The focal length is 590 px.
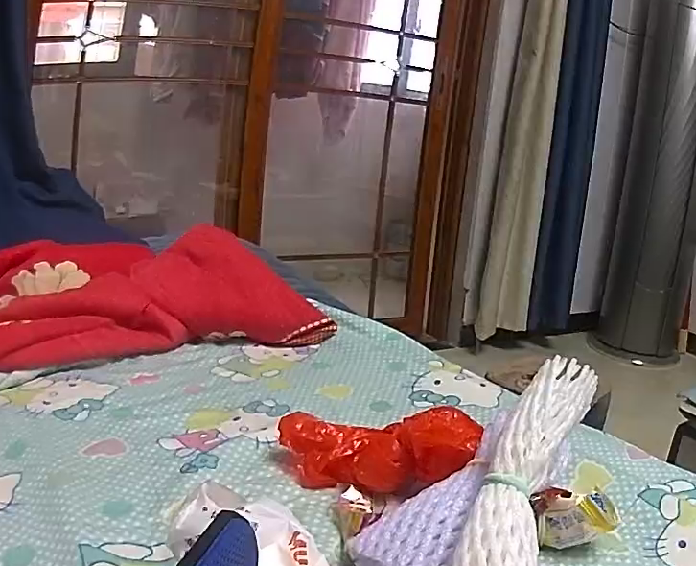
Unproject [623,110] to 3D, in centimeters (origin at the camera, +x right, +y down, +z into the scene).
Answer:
(119.4, -81.5, 238.8)

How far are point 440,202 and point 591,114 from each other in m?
0.708

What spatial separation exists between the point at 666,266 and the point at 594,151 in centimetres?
58.8

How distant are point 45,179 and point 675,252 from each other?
90.82 inches

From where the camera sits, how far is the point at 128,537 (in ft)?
1.035

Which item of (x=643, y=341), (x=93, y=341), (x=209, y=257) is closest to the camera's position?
(x=93, y=341)

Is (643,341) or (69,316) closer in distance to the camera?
(69,316)

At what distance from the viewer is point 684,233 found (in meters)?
2.183

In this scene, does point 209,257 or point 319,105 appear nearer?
point 209,257

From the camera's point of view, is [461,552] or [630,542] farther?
[630,542]

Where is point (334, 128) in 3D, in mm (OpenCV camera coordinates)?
(-66, -557, 2097)

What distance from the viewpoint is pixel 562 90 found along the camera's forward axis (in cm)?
208.1

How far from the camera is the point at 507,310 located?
223.4 cm

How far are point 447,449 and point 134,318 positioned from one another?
0.385m

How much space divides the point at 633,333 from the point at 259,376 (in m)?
2.181

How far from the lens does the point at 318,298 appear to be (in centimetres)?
120.2

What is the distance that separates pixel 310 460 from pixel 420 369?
9.07 inches

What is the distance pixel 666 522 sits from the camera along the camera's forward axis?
333 millimetres

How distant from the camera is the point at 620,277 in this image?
2.362 meters

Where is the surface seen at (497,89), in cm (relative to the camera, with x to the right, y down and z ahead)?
(53.4, -74.8, 212.8)

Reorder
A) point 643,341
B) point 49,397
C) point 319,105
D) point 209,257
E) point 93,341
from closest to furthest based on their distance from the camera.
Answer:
point 49,397 → point 93,341 → point 209,257 → point 319,105 → point 643,341

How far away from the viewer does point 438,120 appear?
225.2 centimetres

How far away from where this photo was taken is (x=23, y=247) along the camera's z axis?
2.152 ft
